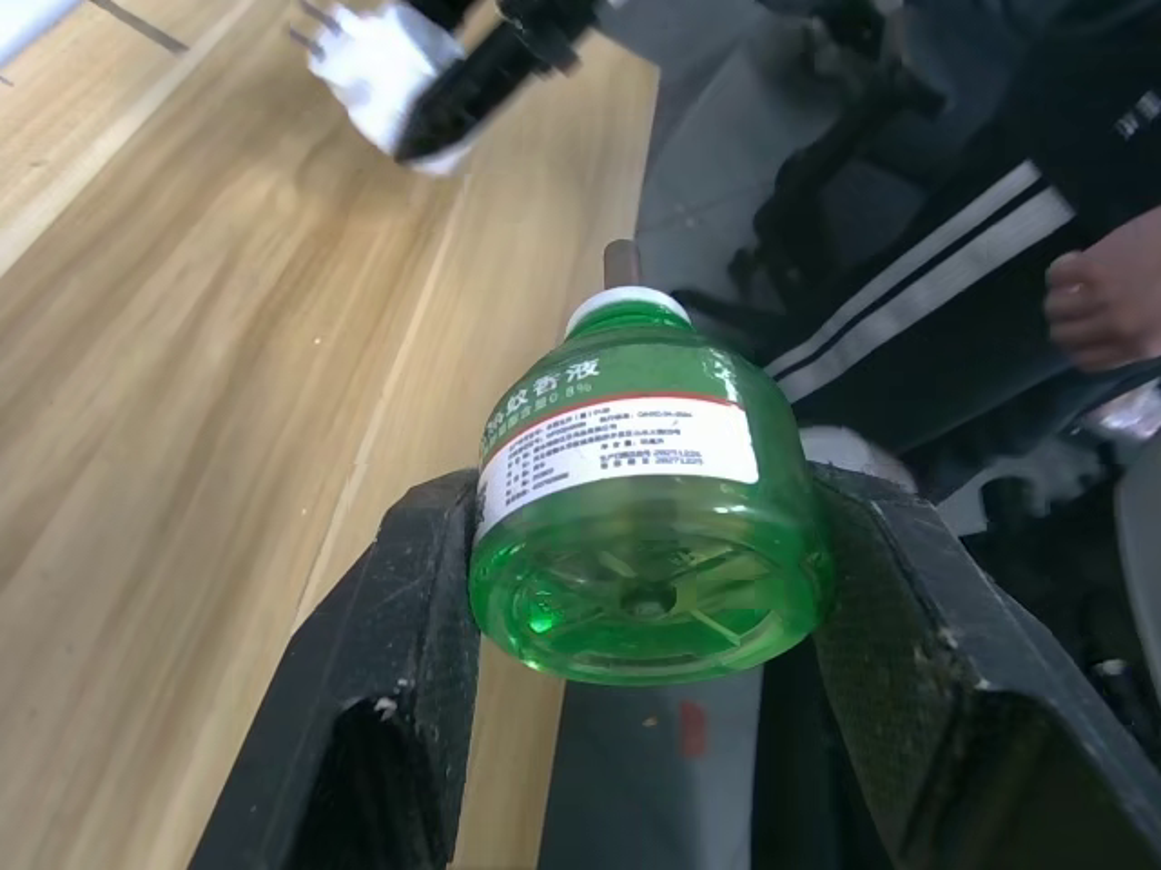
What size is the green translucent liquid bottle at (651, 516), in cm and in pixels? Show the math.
Actual span ~ 5.6 cm
Edges: (651, 290), (651, 682)
Span in the image = 682 - 290 = 392 px
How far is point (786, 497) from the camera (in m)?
0.076
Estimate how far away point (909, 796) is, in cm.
6.6
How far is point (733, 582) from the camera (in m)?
0.080
